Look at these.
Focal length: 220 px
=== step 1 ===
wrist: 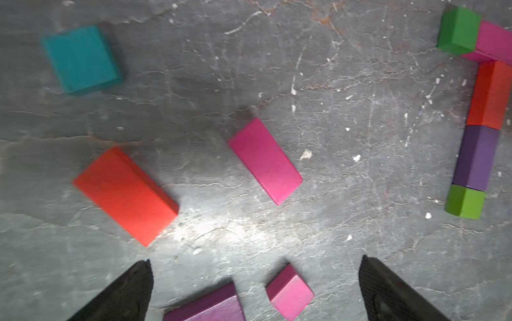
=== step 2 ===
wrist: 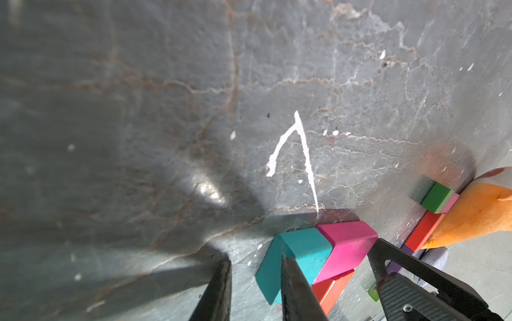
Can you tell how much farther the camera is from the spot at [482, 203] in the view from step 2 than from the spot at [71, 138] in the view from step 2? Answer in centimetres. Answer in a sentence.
My estimate is 29.4 centimetres.

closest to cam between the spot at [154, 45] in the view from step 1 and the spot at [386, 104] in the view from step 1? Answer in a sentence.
It looks like the spot at [154, 45] in the view from step 1 is nearer.

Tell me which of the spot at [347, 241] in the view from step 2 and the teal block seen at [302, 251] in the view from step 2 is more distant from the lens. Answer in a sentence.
The spot at [347, 241] in the view from step 2 is deeper.

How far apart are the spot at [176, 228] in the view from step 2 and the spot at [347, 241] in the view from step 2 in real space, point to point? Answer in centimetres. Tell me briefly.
About 9.8 centimetres, straight-line.

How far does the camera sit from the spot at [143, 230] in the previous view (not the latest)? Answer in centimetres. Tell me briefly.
14.9 centimetres.

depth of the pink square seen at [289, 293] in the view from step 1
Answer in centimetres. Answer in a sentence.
That's 18.5 centimetres.

